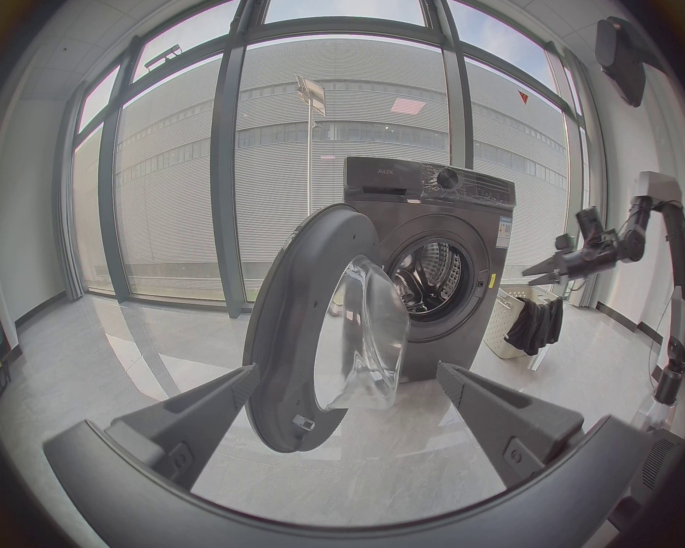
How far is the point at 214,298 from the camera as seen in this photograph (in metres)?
1.303

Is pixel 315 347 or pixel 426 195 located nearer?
pixel 315 347

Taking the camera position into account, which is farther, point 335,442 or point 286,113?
point 286,113

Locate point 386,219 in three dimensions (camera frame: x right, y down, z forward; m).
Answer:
(0.120, -0.149, 0.507)

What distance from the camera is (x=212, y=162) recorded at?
2.860 ft

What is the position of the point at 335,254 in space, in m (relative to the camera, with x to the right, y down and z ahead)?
(-0.009, -0.023, 0.229)

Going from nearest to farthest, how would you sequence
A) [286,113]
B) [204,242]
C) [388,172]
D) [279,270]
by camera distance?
1. [279,270]
2. [388,172]
3. [286,113]
4. [204,242]

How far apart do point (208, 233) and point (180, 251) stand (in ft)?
1.081

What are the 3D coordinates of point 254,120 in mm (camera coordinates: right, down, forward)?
(-562, -972, 932)

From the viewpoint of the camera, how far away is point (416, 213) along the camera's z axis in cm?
49.9

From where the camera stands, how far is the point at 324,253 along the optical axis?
0.675 ft

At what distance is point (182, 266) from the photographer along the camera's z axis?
1.214 m

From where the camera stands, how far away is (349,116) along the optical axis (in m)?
0.937

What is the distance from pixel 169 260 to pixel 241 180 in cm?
89.1

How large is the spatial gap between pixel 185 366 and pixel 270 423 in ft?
3.126

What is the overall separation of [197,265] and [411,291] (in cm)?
146.1

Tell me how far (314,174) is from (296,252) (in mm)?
1054

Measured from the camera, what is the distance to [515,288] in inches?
36.06

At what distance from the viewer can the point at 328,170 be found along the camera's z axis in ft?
3.446

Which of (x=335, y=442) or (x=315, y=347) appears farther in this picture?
(x=335, y=442)

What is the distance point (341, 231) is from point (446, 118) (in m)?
1.362

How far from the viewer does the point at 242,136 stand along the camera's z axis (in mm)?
963

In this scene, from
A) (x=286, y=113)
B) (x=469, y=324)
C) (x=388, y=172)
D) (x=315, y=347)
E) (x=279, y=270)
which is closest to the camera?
(x=279, y=270)
